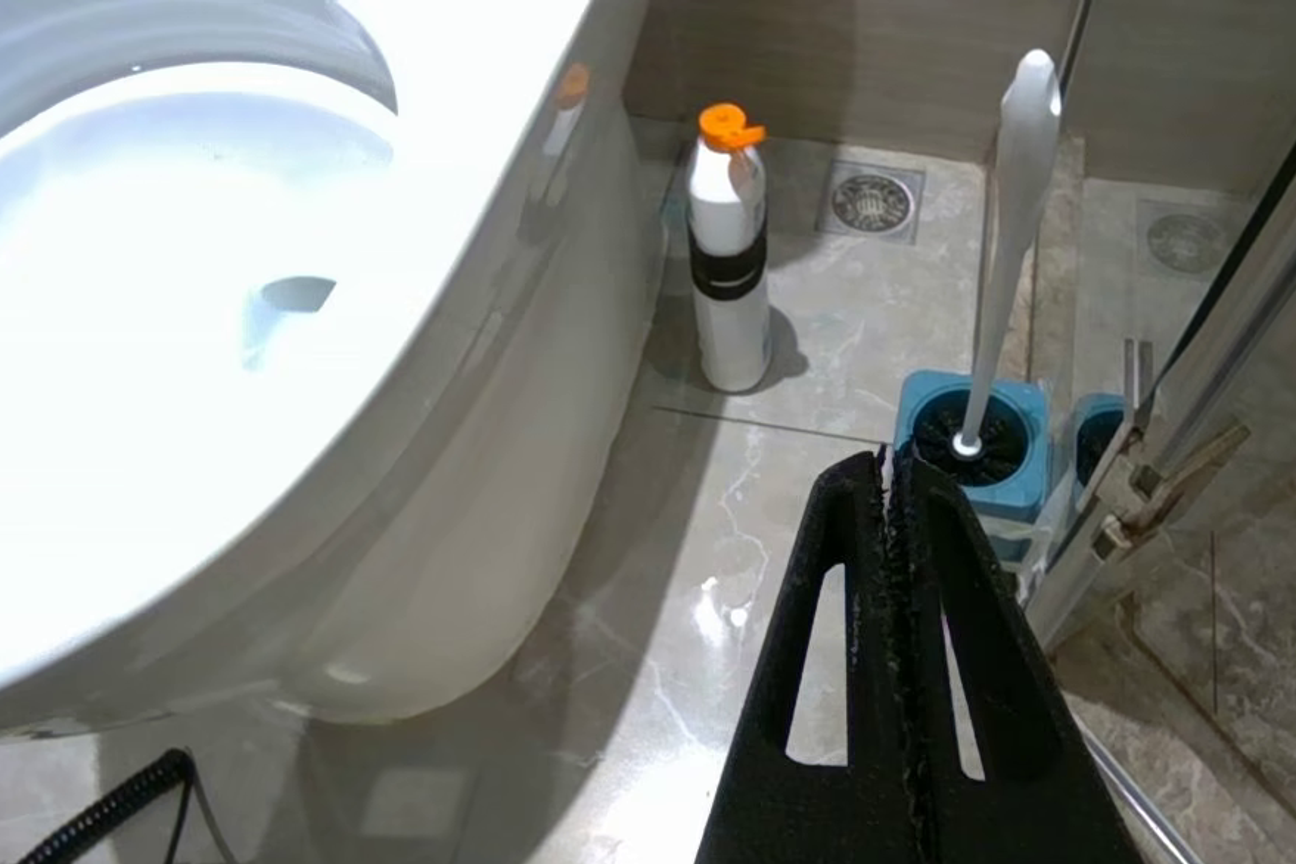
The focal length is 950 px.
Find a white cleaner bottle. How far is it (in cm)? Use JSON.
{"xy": [729, 171], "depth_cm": 62.1}
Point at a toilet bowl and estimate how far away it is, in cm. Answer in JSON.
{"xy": [249, 230], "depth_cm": 60.1}
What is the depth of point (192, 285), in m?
0.589
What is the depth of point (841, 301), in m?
0.894
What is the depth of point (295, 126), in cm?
55.5
